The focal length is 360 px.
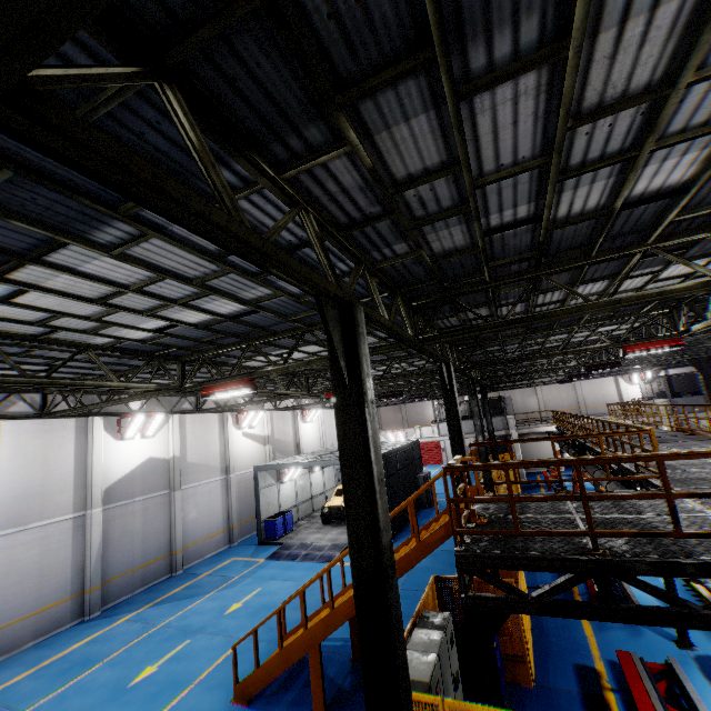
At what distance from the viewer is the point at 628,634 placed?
9.57 metres

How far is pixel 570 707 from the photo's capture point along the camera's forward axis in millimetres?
7559

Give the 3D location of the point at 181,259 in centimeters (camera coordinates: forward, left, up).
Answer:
(543, 266, 147)

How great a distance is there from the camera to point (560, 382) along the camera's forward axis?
33.3 meters

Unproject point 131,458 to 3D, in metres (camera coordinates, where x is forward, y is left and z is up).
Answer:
(17.02, 10.71, -4.92)

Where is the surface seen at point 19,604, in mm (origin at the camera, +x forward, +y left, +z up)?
(12523, 11839, -8786)

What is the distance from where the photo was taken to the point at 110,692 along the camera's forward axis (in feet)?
31.9

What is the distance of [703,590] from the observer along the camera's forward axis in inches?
422

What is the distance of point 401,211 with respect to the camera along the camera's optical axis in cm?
479

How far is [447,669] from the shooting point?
6680 mm

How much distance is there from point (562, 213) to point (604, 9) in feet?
10.3

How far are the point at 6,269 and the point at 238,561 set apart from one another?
1824 centimetres

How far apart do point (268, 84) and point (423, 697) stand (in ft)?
26.3

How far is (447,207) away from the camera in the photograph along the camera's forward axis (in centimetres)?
488

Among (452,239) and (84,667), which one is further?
(84,667)

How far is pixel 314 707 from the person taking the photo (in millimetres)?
8031

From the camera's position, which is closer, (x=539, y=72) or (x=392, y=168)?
(x=539, y=72)

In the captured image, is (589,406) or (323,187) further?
(589,406)

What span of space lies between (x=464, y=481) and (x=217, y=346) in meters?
7.65

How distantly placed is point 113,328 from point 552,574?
16.5 m

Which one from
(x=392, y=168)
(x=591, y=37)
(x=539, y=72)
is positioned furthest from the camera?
(x=392, y=168)

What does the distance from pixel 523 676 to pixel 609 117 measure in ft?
36.3

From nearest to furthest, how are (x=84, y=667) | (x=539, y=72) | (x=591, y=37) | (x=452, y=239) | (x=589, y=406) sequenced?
1. (x=591, y=37)
2. (x=539, y=72)
3. (x=452, y=239)
4. (x=84, y=667)
5. (x=589, y=406)
